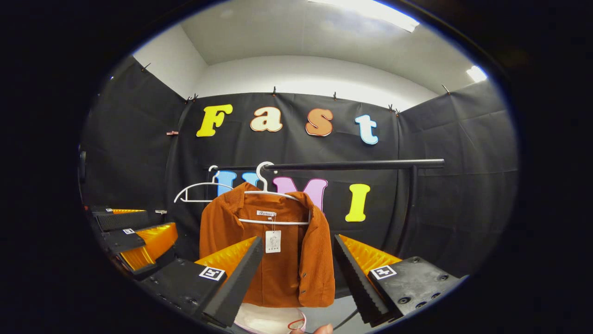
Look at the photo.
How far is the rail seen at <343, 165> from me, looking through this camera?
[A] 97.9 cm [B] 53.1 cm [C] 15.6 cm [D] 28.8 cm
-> [D] 28.8 cm
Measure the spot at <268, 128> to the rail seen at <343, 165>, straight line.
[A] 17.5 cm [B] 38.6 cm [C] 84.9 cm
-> [C] 84.9 cm
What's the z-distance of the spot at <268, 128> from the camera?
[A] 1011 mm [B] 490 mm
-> [A] 1011 mm
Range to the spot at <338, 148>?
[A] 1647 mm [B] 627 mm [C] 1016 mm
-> [C] 1016 mm
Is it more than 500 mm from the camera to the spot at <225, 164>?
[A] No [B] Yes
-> [B] Yes
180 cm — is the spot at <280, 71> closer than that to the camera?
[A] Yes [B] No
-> [A] Yes
